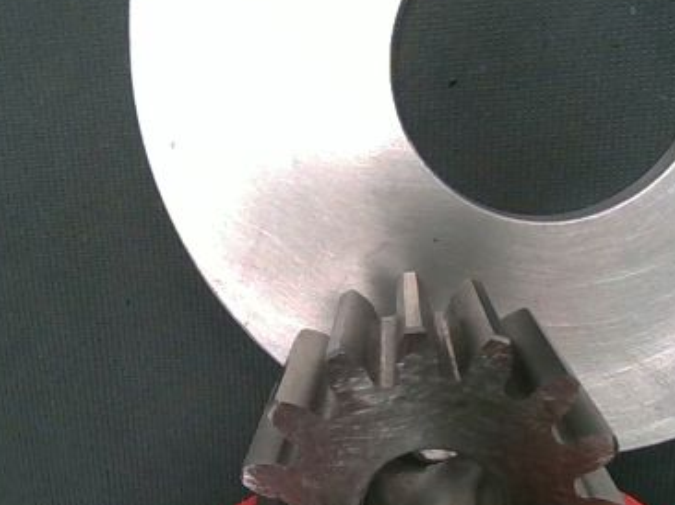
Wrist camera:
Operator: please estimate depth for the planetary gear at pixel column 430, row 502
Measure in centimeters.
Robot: ~8.2cm
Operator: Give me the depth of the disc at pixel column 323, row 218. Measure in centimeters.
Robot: ~12.0cm
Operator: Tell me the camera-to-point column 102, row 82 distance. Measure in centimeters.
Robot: ~12.7cm
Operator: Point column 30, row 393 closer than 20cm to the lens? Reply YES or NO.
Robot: YES
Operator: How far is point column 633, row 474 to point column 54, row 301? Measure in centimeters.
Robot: ~11.4cm
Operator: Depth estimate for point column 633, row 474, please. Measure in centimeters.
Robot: ~12.7cm
